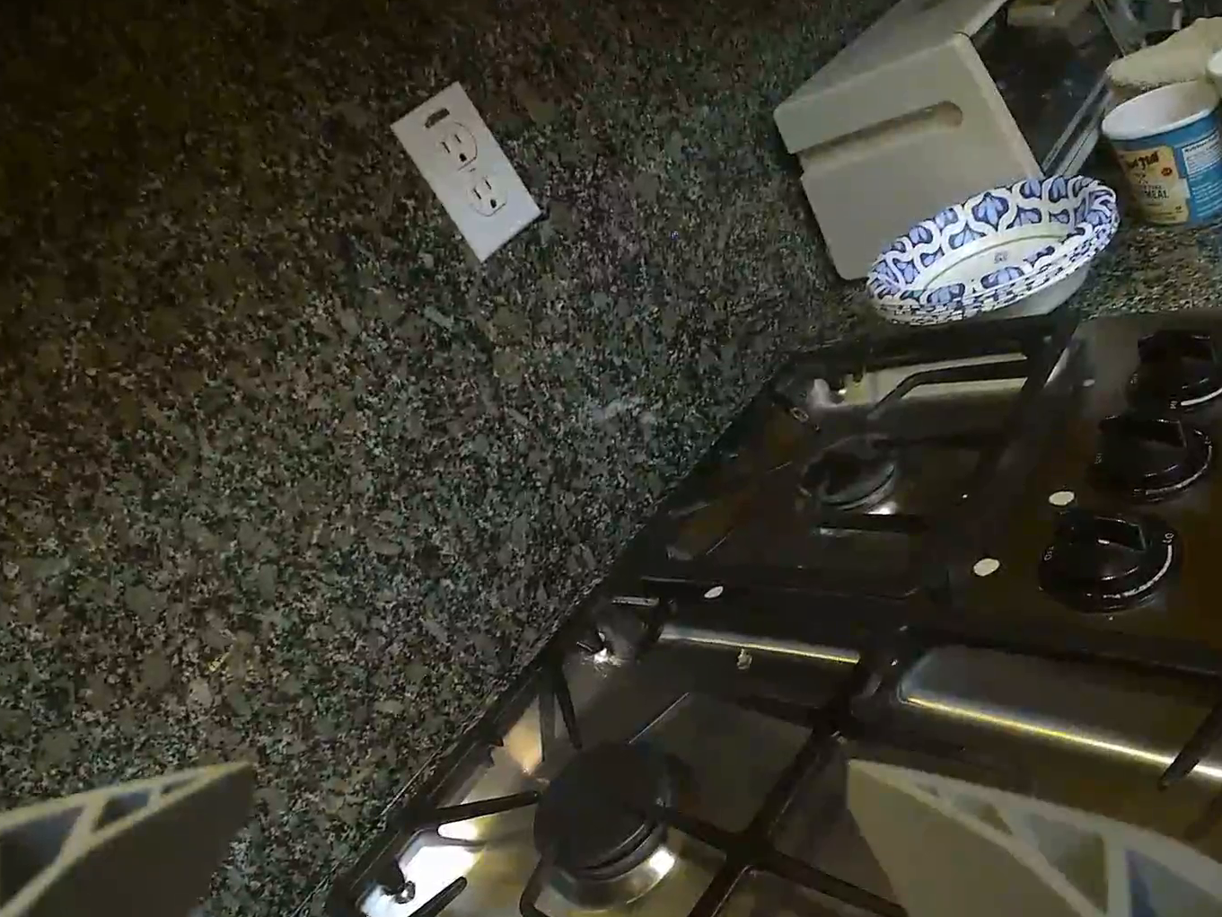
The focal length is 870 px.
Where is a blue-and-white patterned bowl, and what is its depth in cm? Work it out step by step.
Pixel: (926, 292)
Edge pixels: (871, 297), (1116, 201)
Size in pixels = √((1116 − 871)² + (297 − 201)²) = 263 px
Physical size ≈ 18.2 cm
Distance = focal length × physical size ÷ size in pixels = 870 × 18.2 ÷ 263 = 60.2 cm
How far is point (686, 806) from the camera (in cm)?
43.5
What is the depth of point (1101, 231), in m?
0.55
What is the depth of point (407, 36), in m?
0.58
